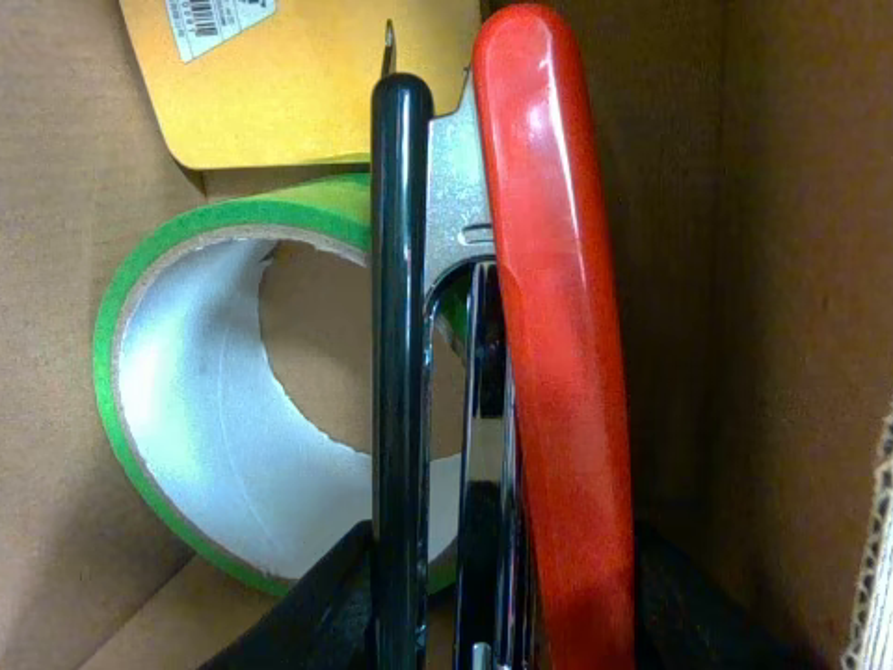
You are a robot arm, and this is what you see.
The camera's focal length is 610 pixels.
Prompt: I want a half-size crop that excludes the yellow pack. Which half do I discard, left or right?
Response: Left

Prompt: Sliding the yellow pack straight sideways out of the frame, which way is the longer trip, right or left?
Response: Right

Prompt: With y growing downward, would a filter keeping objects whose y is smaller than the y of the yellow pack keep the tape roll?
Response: No

